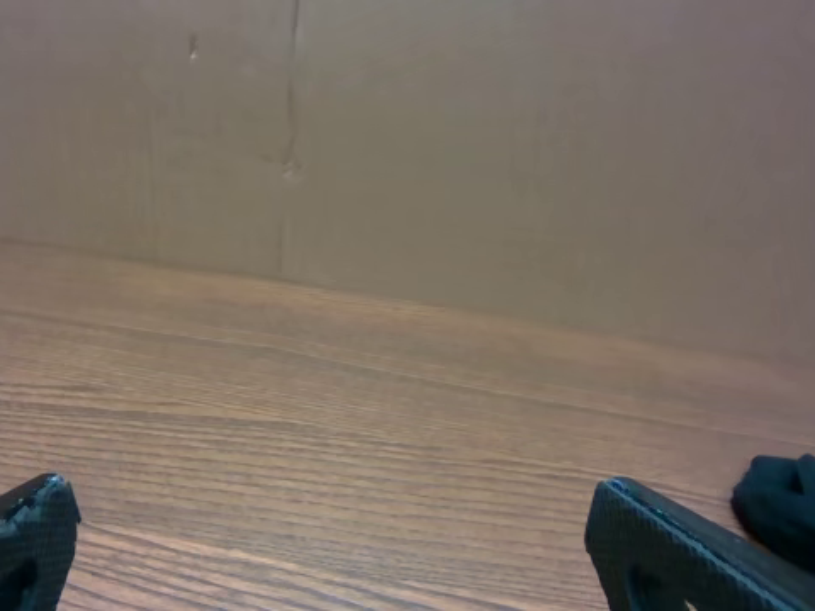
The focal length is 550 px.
Q: How much does the wrist need to advance for the fingertips to be even with the dark cloth @ 805,503? A rough figure will do. Tell me briefly.
A: 21 cm along the approach axis.
Q: Is the dark cloth @ 805,503 to the gripper's left or to its right? Tell me briefly.
A: right
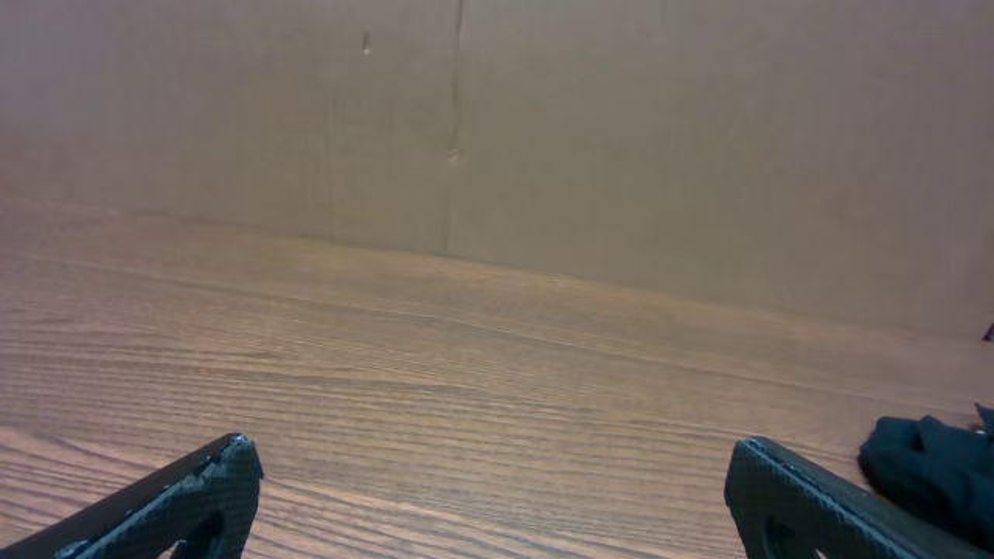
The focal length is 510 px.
Q: How much does the wrist need to advance for the fingertips to be even with the dark cloth @ 926,458? A rough figure will do. Tell me briefly.
A: 21 cm along the approach axis.
Q: Is the dark cloth @ 926,458 to the gripper's left or to its right? Tell me briefly.
A: right
